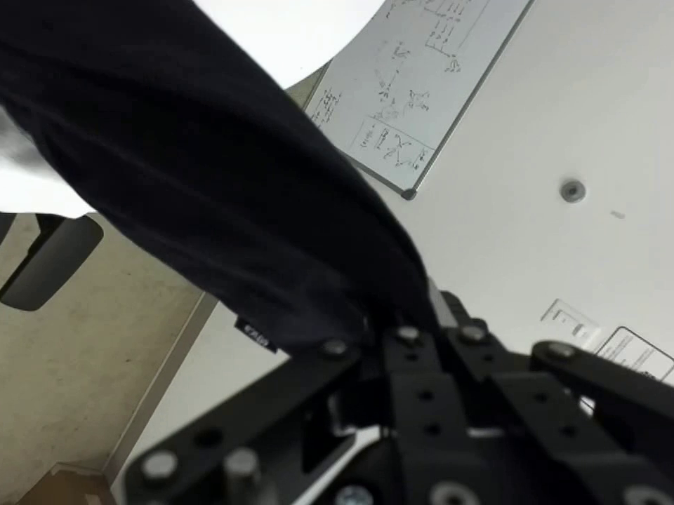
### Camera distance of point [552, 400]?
0.10 m

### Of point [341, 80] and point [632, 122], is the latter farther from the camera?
no

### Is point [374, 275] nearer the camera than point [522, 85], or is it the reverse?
point [374, 275]

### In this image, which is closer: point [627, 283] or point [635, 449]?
point [635, 449]

